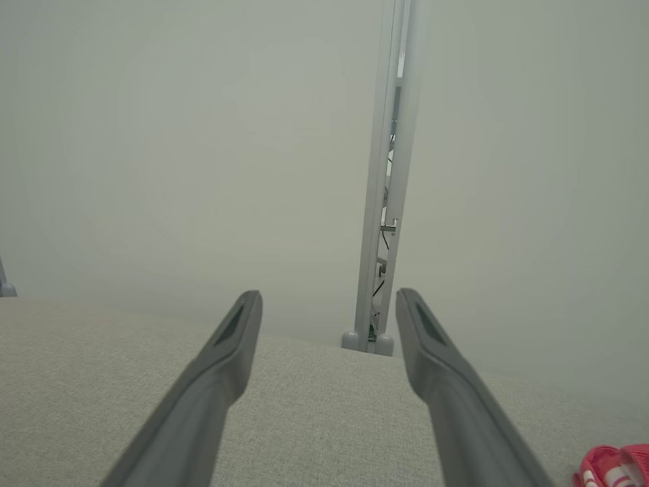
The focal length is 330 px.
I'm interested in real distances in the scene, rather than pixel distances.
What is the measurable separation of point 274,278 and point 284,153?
26.5 centimetres

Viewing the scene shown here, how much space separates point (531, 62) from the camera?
0.557 metres

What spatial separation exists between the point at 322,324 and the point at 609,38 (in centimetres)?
71.2

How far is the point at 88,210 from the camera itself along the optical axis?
776 mm

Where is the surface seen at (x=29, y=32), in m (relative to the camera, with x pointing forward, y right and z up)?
(0.697, -0.619, 0.444)

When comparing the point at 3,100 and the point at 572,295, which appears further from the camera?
the point at 3,100

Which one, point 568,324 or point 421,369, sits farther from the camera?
point 568,324

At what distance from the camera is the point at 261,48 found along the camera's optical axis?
2.097 ft

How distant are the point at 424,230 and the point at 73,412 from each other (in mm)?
596

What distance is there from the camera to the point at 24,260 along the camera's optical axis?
0.845 metres

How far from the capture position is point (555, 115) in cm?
56.4

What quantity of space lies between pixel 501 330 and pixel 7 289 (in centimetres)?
123.7

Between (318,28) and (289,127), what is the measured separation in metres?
0.175

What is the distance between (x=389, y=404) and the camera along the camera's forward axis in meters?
0.328

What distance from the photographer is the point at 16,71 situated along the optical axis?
723mm

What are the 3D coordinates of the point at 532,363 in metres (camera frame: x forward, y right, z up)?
(0.664, 0.432, -0.249)

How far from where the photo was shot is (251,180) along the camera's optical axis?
697mm

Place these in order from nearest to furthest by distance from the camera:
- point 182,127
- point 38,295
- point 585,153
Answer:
point 585,153, point 182,127, point 38,295

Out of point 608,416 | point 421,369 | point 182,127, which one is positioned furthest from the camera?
point 182,127

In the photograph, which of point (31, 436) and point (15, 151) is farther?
point (15, 151)

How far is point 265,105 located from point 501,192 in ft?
1.549

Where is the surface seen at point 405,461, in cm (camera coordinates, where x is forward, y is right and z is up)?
(25.7, 6.7, -17.9)

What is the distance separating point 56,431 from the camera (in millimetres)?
265
